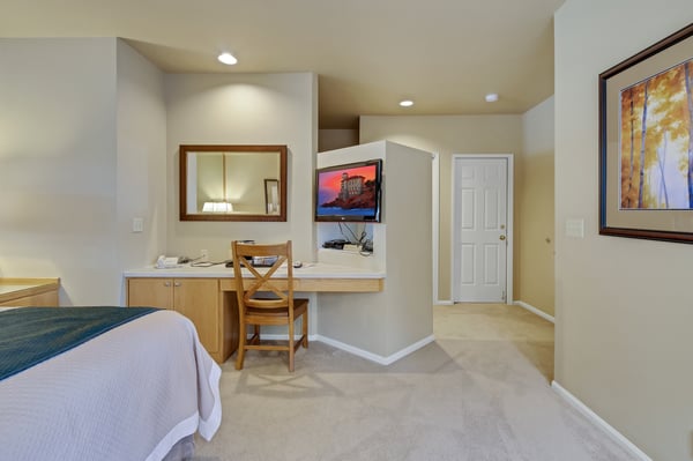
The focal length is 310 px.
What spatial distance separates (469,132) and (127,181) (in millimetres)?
4013

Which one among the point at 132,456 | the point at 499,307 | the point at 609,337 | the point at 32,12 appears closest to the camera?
the point at 132,456

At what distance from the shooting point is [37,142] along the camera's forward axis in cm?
244

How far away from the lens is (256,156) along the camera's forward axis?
3.04 meters

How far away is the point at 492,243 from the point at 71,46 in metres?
4.88

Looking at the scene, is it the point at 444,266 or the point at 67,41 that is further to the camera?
the point at 444,266

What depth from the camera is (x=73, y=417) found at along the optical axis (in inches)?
33.2

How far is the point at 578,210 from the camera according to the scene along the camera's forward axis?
6.41 feet

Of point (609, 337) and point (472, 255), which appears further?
point (472, 255)

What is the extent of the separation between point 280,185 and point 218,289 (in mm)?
1110

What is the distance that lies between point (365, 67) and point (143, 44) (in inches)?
74.2

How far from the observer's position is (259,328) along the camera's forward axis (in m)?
2.95

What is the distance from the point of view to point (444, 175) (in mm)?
4312

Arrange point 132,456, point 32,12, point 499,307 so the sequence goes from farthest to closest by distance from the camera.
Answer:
point 499,307
point 32,12
point 132,456

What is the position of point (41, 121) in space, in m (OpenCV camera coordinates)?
(-2.39, -0.85, 2.43)

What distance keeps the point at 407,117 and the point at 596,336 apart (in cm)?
338

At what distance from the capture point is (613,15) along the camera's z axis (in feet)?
5.56

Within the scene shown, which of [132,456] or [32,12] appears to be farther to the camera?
[32,12]

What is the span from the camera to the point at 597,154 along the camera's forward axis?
180 cm

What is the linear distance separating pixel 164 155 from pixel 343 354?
2.53m

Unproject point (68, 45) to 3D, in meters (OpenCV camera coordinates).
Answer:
(-2.19, -1.46, 2.46)

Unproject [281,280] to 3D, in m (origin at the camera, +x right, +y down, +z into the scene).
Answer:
(-0.53, 0.40, 2.52)

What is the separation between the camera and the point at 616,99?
167 centimetres
